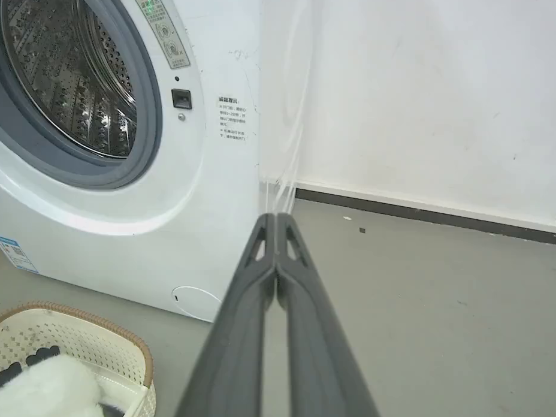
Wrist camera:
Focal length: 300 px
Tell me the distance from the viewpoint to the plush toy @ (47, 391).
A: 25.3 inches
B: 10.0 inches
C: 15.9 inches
C
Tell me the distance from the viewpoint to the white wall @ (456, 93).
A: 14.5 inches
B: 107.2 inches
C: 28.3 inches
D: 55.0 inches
C
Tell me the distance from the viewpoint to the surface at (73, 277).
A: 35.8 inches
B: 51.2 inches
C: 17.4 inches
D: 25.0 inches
D
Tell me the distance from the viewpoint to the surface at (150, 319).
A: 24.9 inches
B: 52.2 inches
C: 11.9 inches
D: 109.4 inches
A
